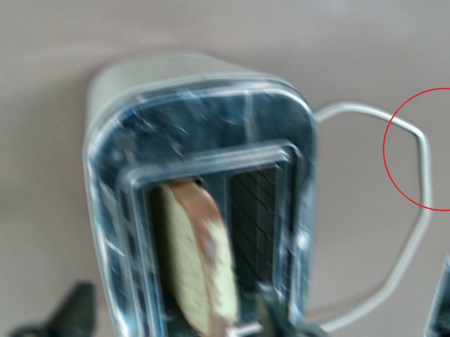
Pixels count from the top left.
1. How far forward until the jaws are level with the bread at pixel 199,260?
About 53 millimetres
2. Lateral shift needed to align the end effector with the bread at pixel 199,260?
Right by 9 millimetres
